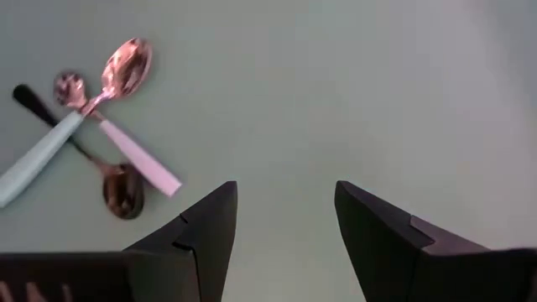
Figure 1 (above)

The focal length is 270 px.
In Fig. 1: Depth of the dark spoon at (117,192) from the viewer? 0.214 metres
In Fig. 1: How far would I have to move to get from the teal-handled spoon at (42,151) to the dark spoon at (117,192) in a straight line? 0.074 metres
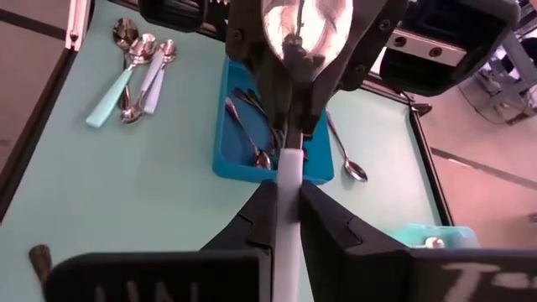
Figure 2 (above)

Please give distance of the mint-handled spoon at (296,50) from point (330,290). 0.072 metres
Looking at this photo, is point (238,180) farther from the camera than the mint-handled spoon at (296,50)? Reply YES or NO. YES
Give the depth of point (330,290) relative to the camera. 0.073 metres
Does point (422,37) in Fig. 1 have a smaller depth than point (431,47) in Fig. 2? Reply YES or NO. NO
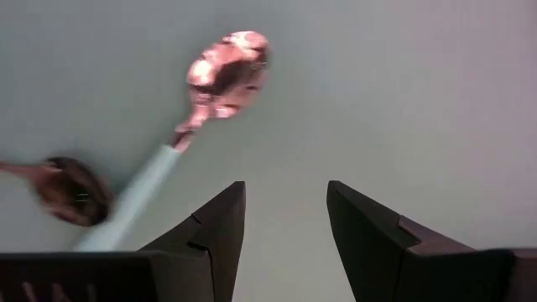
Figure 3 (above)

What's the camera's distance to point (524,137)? 0.232 metres
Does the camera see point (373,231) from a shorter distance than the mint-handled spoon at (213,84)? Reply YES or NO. YES
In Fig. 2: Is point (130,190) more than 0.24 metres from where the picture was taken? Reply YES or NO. YES
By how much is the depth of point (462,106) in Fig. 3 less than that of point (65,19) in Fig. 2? 0.200 metres
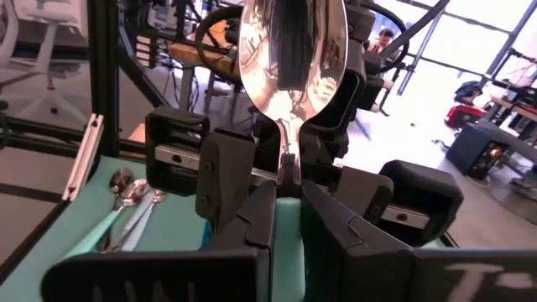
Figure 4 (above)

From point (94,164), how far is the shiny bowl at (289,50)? 0.496 metres
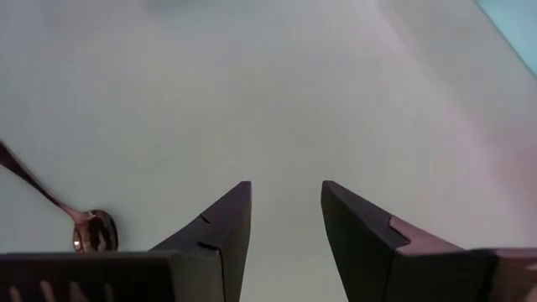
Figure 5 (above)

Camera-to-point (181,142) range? 0.250 metres
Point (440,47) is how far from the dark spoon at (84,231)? 0.370 metres
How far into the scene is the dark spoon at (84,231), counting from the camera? 0.225 metres
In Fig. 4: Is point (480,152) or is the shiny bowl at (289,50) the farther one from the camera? point (480,152)
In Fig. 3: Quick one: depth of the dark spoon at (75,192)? 0.166 metres
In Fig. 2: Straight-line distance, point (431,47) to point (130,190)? 0.355 metres
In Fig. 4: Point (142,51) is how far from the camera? 1.581 metres
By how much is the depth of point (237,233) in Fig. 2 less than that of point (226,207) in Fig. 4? 0.067 metres
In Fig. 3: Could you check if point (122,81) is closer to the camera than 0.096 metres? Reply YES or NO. NO
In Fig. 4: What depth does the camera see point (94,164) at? 0.494 metres
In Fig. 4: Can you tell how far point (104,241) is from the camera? 0.389 metres
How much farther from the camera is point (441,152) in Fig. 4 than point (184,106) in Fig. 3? 3.511 metres
